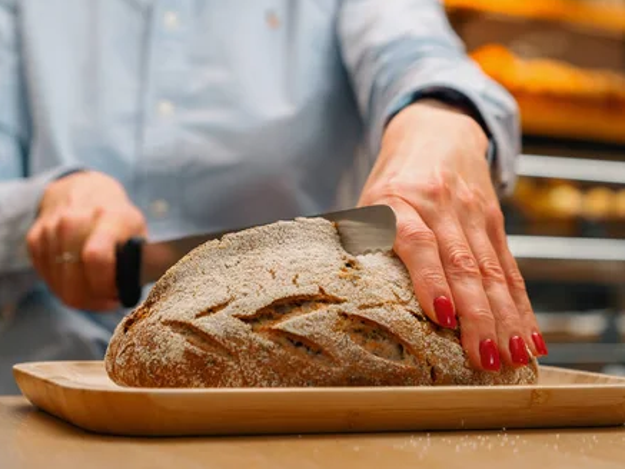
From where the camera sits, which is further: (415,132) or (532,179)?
(532,179)

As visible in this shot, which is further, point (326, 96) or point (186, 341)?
point (326, 96)

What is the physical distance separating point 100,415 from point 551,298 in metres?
3.29

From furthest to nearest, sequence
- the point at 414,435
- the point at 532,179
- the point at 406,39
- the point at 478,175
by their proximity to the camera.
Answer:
the point at 532,179 > the point at 406,39 > the point at 478,175 > the point at 414,435

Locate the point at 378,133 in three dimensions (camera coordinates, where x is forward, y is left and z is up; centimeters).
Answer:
(126, -8, 13)

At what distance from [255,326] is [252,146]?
66cm

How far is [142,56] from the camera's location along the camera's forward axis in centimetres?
148

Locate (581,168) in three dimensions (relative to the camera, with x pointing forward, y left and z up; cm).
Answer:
(389, -106, 26)

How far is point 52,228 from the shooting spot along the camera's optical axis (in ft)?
3.97

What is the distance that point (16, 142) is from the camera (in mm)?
1519

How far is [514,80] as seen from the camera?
3.78 m

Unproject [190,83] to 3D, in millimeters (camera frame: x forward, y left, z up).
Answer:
(1422, 177, 219)

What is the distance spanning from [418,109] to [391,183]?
218 millimetres

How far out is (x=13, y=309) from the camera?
144 cm

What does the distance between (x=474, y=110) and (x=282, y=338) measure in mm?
474

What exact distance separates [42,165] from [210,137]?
0.27 m

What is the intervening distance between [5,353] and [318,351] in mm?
814

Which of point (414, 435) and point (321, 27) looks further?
point (321, 27)

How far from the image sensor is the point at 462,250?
2.67 feet

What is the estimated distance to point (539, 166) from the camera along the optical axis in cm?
383

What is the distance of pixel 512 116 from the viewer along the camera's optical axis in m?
1.15

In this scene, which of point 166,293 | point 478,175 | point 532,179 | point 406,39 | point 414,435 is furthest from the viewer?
point 532,179

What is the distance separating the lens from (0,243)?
134 cm
